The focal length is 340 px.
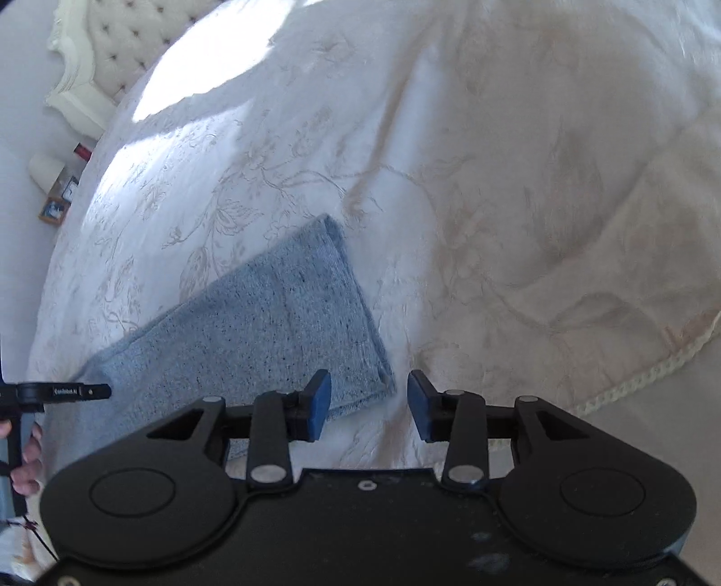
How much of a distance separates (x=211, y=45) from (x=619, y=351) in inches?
46.73

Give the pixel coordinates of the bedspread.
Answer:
(496, 180)

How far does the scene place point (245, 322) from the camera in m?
0.23

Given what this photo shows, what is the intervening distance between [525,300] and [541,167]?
7.3 cm

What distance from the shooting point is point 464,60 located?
199 mm

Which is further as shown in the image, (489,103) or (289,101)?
(289,101)

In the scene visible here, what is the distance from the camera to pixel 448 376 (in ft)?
0.55

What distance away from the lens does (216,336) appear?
0.24m

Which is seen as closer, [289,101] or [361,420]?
[361,420]

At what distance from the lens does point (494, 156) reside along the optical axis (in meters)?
0.19

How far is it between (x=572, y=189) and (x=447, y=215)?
0.262ft

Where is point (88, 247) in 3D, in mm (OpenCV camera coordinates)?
(-618, -114, 533)

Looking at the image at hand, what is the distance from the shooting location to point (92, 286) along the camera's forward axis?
0.42 meters

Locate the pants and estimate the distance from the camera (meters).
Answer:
[271, 316], 0.227 meters

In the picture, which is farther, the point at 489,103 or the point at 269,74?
the point at 269,74

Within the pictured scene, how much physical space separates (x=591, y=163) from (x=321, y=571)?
0.18m

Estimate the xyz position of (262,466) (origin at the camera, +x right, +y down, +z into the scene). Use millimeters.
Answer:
(-21, 33, 58)

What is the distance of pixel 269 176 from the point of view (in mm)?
298

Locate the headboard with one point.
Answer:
(122,50)

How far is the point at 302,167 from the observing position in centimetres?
28.1
